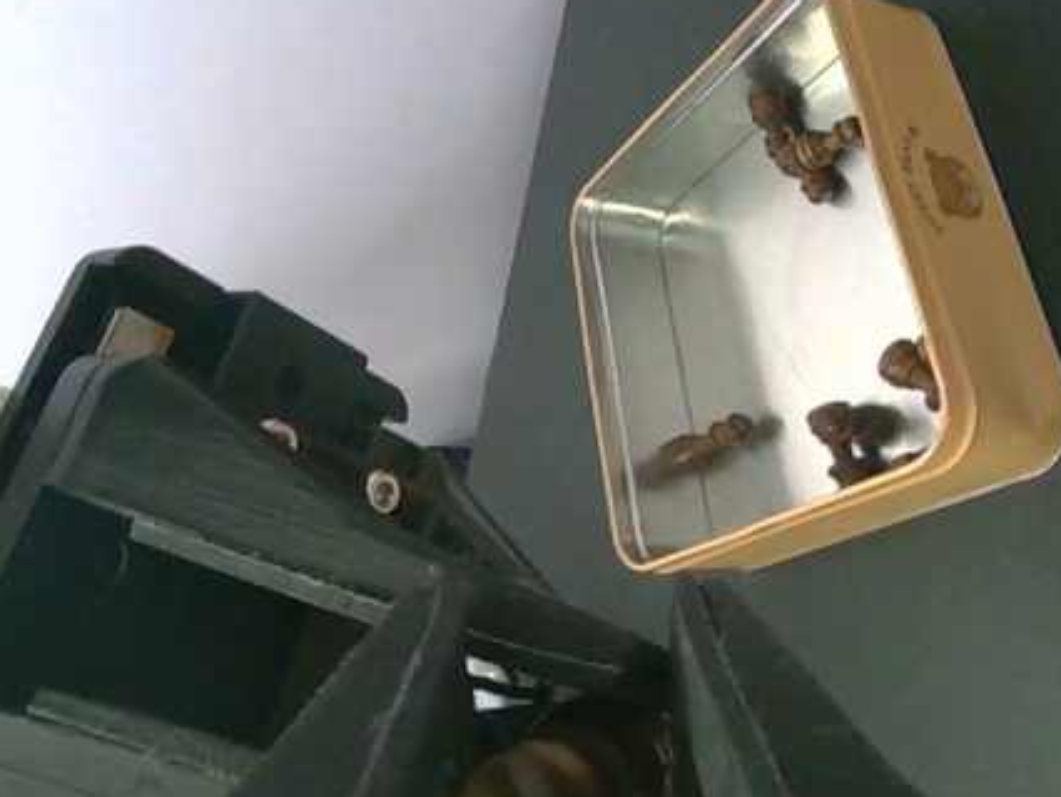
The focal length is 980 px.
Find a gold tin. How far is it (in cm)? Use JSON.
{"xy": [743, 297], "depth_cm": 44.2}
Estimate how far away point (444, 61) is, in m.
0.694
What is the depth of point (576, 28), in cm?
62.5
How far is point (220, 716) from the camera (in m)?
0.141
